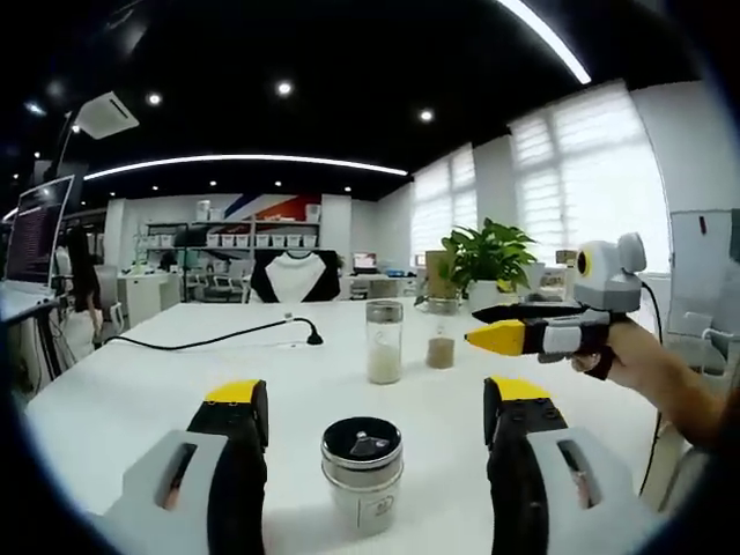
Between the potted plant located at (491, 257) and the small jar located at (384, 315), the one that lies farther from the camera is the potted plant.
The physical width of the small jar located at (384, 315) comes out to 5cm.
